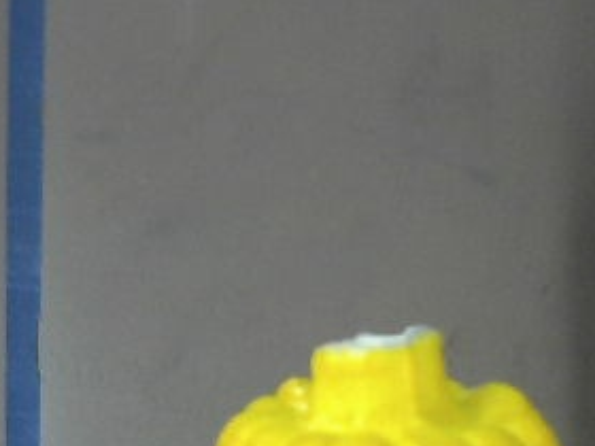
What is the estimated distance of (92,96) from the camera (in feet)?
0.925

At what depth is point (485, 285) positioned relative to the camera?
286 millimetres

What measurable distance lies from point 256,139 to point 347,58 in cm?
3.4

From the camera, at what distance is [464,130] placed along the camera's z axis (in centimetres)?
28.4

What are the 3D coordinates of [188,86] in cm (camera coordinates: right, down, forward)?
(-3.1, -3.8, 28.2)

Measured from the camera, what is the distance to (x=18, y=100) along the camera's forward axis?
0.924 feet

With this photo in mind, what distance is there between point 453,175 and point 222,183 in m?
0.066

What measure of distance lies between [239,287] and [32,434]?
2.92 inches

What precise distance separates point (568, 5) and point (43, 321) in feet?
0.570

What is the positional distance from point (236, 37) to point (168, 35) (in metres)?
0.019

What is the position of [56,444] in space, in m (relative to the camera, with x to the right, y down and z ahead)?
(-0.071, 0.065, 0.285)

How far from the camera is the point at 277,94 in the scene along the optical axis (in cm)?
28.3

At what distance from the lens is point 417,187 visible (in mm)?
285

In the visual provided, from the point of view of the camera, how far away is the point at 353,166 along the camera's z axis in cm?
28.4

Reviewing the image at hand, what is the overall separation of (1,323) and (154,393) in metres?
0.048

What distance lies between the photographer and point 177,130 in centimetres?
28.3

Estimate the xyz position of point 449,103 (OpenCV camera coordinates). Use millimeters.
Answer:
(43, -34, 284)

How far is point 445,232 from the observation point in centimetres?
28.5
